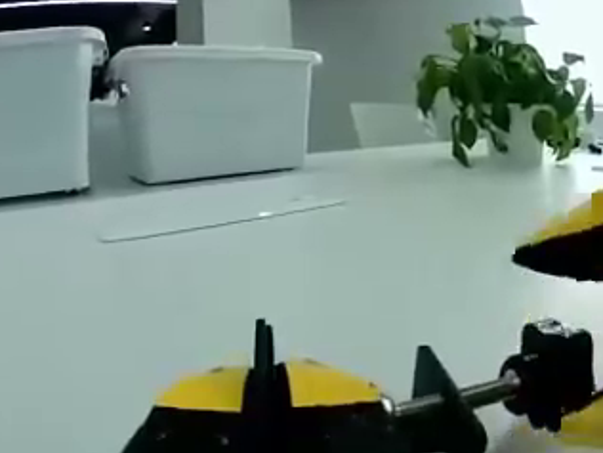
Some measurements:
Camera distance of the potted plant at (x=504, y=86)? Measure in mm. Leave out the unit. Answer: 689
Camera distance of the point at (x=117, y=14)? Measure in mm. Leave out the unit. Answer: 4493
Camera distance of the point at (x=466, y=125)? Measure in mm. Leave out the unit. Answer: 828
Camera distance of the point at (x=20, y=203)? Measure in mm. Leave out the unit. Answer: 535
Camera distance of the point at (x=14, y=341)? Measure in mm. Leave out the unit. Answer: 174
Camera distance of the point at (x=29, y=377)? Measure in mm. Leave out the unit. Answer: 147
